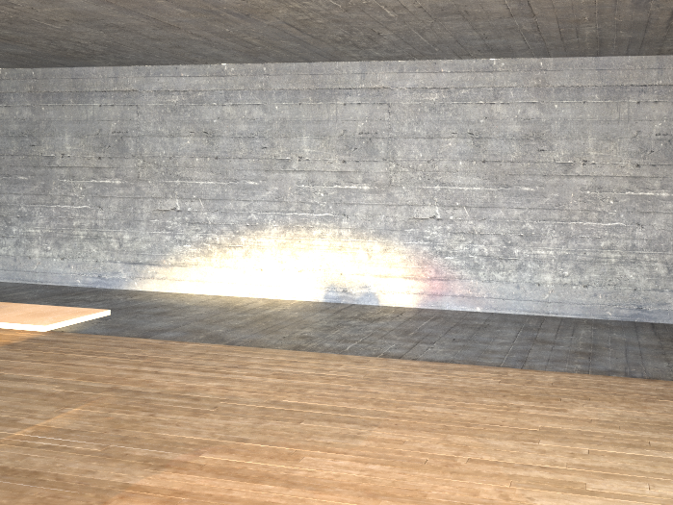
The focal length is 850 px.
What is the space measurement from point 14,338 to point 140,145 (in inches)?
150

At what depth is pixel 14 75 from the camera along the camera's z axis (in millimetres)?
10253

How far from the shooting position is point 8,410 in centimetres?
452

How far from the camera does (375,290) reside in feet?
29.8

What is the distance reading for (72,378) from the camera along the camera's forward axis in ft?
17.2

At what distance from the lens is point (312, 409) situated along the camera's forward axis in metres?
4.63

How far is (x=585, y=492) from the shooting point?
347 centimetres

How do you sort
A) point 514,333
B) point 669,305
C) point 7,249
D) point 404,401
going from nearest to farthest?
point 404,401 → point 514,333 → point 669,305 → point 7,249

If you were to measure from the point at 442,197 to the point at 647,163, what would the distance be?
205 cm

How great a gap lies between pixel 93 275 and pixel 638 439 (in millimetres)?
7349

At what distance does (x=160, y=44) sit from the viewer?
26.7ft

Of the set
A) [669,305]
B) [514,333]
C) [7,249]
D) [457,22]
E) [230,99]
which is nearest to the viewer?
[457,22]

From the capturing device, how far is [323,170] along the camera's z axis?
9.16 m

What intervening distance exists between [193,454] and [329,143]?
5.67m

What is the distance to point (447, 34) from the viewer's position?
7.17 metres

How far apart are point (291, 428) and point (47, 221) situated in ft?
22.6

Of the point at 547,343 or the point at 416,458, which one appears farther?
the point at 547,343

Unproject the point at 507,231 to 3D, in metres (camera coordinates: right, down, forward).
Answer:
(1.74, -0.22, 8.61)

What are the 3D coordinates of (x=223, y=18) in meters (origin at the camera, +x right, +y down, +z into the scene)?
(-0.91, -1.88, 6.73)

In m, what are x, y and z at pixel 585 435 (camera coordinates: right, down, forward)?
(1.22, 0.89, 4.24)

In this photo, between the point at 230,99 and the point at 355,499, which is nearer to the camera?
the point at 355,499

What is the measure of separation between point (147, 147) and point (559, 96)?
465 cm

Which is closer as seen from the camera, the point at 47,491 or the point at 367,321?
the point at 47,491
